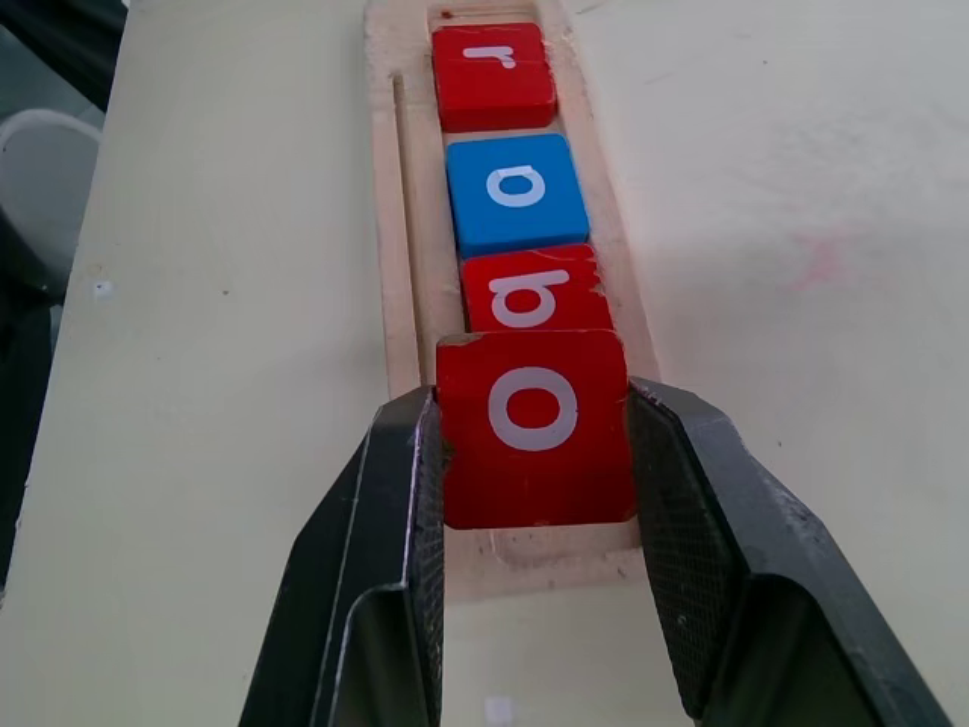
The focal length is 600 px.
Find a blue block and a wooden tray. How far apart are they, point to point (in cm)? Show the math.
Blue block: at (517, 196), depth ≈ 14.5 cm
Wooden tray: at (523, 559), depth ≈ 11.5 cm
Difference in the image plane ≈ 7.8 cm
Depth difference = 14.5 - 11.5 = 3.0 cm
Total distance = √(difference in the image plane² + depth difference²) = √(7.8² + 3.0²) = 8.4 cm
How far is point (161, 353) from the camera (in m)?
0.14
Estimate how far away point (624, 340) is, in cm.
13.1
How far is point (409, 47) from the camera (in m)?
0.17
